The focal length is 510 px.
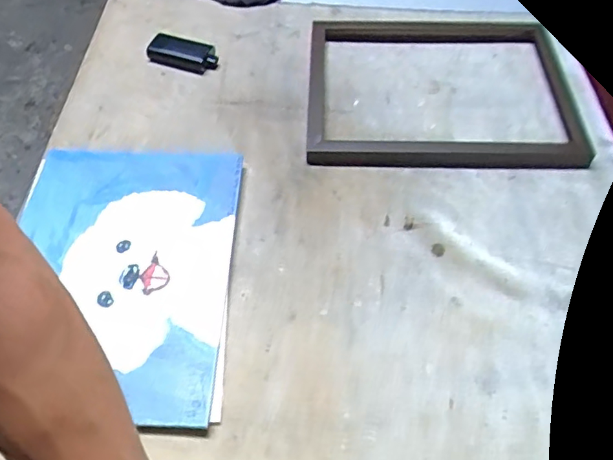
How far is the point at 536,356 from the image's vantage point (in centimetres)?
47.4

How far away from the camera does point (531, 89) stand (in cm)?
69.3

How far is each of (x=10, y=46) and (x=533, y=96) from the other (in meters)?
1.942

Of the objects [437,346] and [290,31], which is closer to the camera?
[437,346]

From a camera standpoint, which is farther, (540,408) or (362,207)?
(362,207)

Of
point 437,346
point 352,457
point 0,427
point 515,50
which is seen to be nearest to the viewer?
point 0,427

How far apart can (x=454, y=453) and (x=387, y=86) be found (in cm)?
46.8

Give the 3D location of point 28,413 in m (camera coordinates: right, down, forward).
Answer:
(-0.134, 0.089, 0.244)

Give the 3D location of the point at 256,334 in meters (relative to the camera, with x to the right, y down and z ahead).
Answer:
(-0.048, 0.100, 0.481)

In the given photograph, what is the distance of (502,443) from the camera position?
43.0 centimetres

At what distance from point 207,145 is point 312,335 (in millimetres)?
282

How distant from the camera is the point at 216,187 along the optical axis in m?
0.568

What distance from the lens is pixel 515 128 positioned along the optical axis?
2.108 ft

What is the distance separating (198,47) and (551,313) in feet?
1.825

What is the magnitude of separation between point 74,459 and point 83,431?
0.014 m

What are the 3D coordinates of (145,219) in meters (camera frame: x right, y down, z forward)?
(-0.174, -0.011, 0.549)

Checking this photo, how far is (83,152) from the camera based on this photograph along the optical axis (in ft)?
1.947

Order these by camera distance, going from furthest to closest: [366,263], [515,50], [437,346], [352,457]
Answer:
1. [515,50]
2. [366,263]
3. [437,346]
4. [352,457]

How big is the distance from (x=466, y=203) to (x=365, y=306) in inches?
7.16

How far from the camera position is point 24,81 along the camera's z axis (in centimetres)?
177.6

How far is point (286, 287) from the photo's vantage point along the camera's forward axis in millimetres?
516

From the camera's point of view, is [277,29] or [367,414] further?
[277,29]

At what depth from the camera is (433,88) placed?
0.694 m
